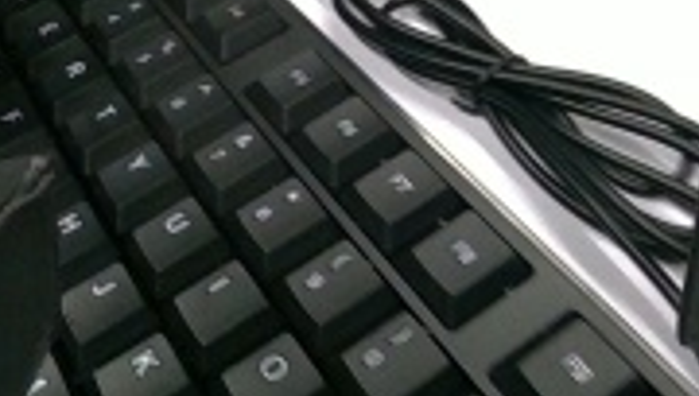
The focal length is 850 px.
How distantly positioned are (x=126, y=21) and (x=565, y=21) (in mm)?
111

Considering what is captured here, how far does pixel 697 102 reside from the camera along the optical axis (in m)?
0.20

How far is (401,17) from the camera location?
221 mm

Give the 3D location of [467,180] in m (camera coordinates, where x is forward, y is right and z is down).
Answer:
(0.165, 0.022, -0.004)

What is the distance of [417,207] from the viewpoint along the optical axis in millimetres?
161

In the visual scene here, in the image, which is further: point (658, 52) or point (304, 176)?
point (658, 52)

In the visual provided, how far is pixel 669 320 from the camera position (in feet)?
0.54

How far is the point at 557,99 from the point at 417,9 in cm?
5.1

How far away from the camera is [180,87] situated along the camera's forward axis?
0.621ft

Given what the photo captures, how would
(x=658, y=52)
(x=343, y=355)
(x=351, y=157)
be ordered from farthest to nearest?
1. (x=658, y=52)
2. (x=351, y=157)
3. (x=343, y=355)

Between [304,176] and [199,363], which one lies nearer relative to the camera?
[199,363]

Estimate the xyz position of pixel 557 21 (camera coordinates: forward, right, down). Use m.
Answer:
(0.216, 0.052, -0.045)

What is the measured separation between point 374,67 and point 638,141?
0.215ft

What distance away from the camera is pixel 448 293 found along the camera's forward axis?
0.15m

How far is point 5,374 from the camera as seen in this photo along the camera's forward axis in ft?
0.26

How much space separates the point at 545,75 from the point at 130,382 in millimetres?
110

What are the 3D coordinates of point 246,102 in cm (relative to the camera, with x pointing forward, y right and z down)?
(18.7, -2.3, -2.1)

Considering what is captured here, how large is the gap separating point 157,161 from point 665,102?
0.378 ft

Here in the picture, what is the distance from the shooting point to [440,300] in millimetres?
151

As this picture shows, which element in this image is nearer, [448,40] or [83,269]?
[83,269]

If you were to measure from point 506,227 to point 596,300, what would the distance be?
20 millimetres

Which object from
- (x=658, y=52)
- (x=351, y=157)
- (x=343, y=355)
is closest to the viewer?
(x=343, y=355)

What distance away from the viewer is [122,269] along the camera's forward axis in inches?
6.40
